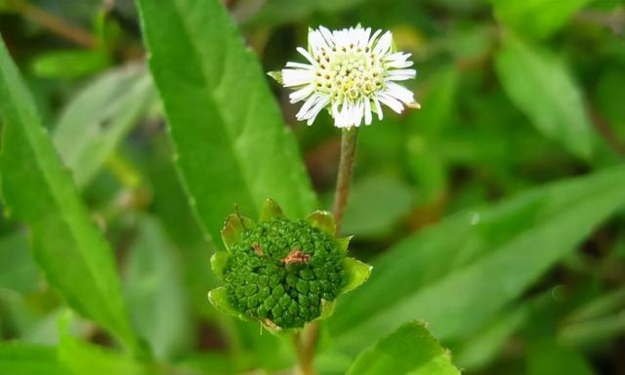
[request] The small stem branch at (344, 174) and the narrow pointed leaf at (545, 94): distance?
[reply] 3.7 cm
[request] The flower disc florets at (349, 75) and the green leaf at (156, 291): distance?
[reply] 4.8 cm
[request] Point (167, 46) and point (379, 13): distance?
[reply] 4.6 cm
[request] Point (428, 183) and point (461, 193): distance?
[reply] 0.5 cm
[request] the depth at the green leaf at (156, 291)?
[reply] 12.0 cm
